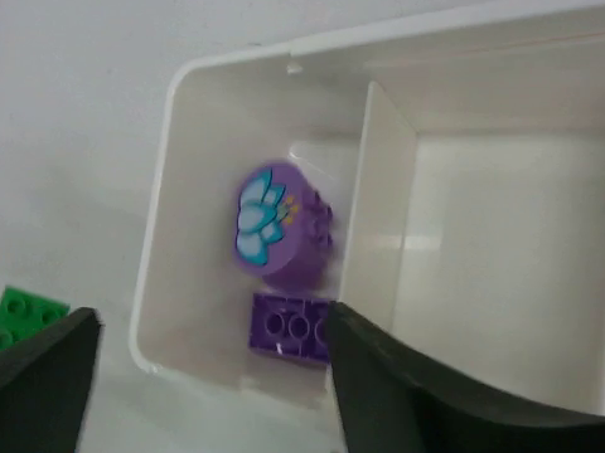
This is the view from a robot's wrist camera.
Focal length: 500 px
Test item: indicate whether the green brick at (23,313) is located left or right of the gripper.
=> Left.
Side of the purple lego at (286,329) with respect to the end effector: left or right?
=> Right.
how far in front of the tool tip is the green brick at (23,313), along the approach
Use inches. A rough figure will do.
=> Approx. 2 in.
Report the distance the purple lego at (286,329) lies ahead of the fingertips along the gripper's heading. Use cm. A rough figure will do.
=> Approx. 6 cm.
